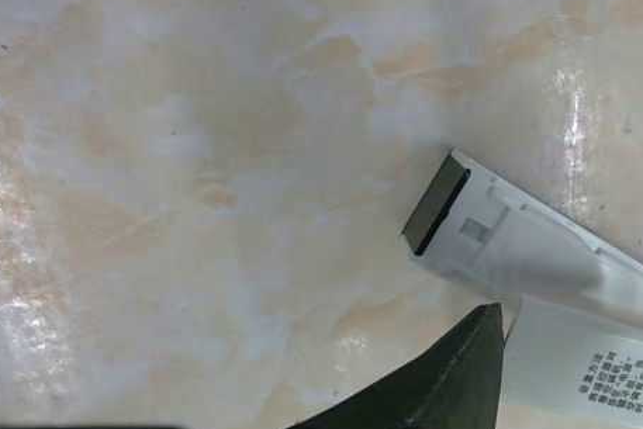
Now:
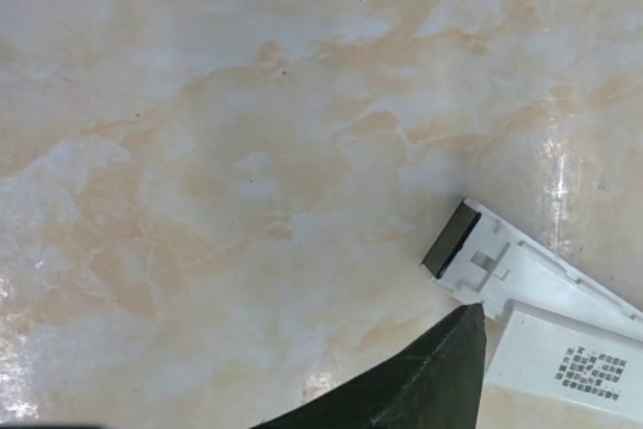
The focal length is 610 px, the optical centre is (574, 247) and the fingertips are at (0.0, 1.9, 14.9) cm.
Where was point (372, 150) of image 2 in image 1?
[330, 89]
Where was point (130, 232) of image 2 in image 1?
[15, 204]
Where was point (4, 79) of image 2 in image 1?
out of view
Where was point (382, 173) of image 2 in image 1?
[345, 119]
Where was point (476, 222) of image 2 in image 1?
[464, 183]
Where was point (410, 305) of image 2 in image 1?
[390, 284]
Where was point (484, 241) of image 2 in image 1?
[476, 206]
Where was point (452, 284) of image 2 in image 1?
[437, 261]
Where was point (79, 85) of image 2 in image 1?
out of view
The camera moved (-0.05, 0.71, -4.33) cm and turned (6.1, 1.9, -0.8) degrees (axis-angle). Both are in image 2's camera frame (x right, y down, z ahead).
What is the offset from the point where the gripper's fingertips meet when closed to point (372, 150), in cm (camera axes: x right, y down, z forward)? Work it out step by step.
Match in image 1: (330, 89)
Lens distortion: small
With the camera's turn undone = (330, 89) rotated by (-6.1, -1.9, 0.8) degrees = (314, 152)
Shift in x = 314 - 372 = -58 px
Pixels from centre = 314 - 574 = -260 px
Depth = (focal length * move right - pixels from centre * move ahead) / shift = (610 * (-0.05) - (-260) * (-4.33)) / (-58) = (-30.5 - 1125.8) / (-58) = -1156.3 / (-58) = 19.9 cm
Right of the camera = (x - centre x) * depth / focal length = (372 - 574) * 19.9 / 610 = -6.6 cm
Down from the camera = (y - centre y) * depth / focal length = (150 - 247) * 19.9 / 610 = -3.2 cm
From the fingertips = (right, down, depth) - fingertips = (-6.6, -3.2, 19.9) - (0.0, 1.9, 14.9) = (-6.6, -5.1, 5.0) cm
Between the fingers? no
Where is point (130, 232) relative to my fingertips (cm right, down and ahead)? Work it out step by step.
Match in image 1: (15, 204)
Lens distortion: small
With the camera's turn undone = (15, 204) rotated by (-6.1, -1.9, 0.8) degrees = (-22, 261)
Shift in x = -22 - 130 = -152 px
Pixels from centre = -22 - 574 = -596 px
Depth = (focal length * move right - pixels from centre * move ahead) / shift = (610 * (-0.05) - (-596) * (-4.33)) / (-152) = (-30.5 - 2580.68) / (-152) = -2611.18 / (-152) = 17.2 cm
Right of the camera ≈ -12.7 cm
Down from the camera ≈ -0.4 cm
From the fingertips = (right, down, depth) - fingertips = (-12.7, -0.4, 17.2) - (0.0, 1.9, 14.9) = (-12.7, -2.3, 2.3) cm
Between the fingers? no
